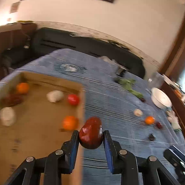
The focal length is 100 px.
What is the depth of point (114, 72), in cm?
57.0
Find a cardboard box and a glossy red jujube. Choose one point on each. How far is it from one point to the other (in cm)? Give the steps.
Cardboard box: pixel (10, 143), depth ≈ 12.6 cm
Glossy red jujube: pixel (91, 135), depth ≈ 10.3 cm
Difference in the image plane ≈ 14.8 cm
Depth difference = 12.6 − 10.3 = 2.3 cm
Distance = √(difference in the image plane² + depth difference²) = √(14.8² + 2.3²) = 15.0 cm
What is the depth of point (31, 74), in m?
0.25
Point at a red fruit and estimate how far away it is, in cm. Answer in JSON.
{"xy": [73, 99], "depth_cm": 24.4}
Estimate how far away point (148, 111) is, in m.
0.38
